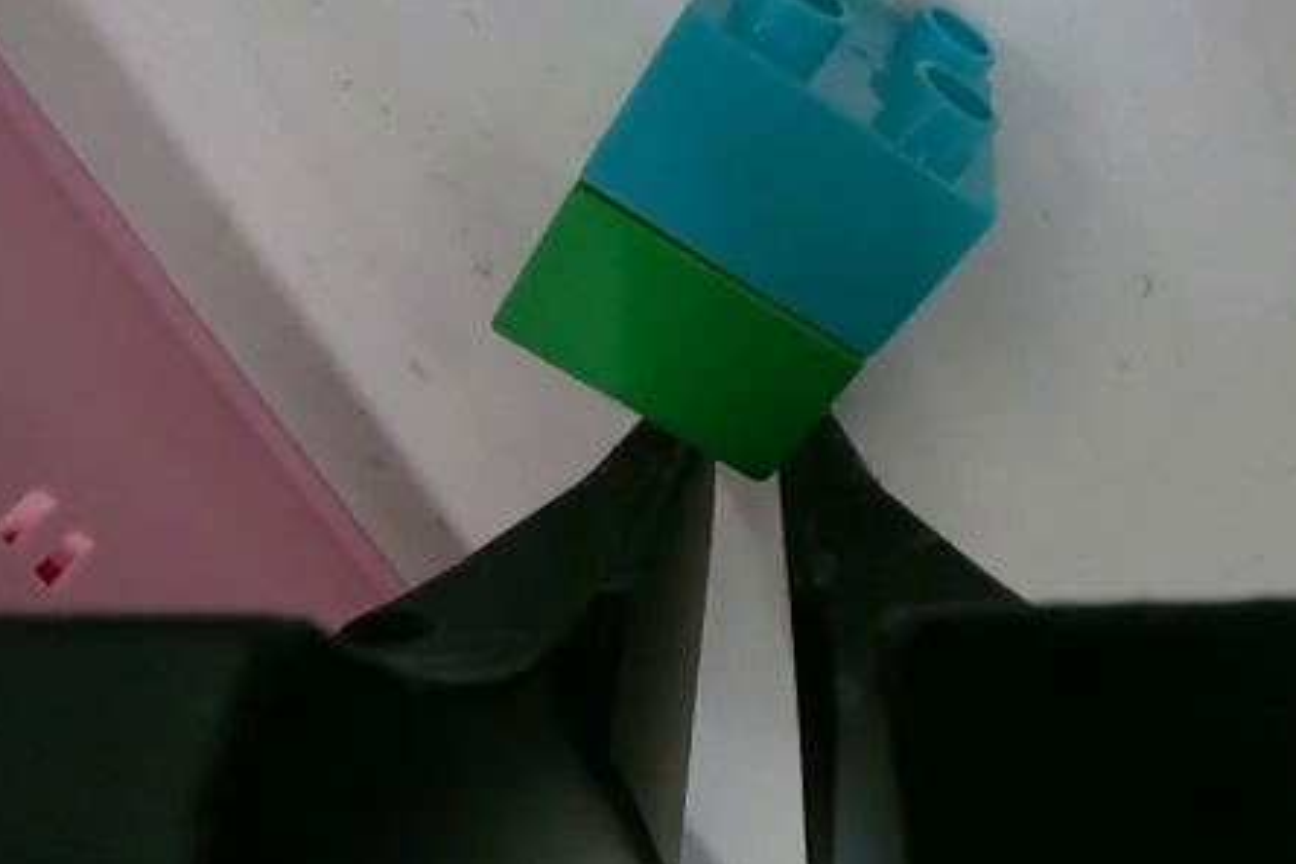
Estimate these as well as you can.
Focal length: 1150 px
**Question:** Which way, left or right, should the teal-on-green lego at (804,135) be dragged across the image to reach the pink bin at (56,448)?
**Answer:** Left.

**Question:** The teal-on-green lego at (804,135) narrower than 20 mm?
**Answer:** No.

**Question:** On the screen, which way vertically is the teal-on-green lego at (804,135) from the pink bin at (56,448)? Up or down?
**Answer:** Up.

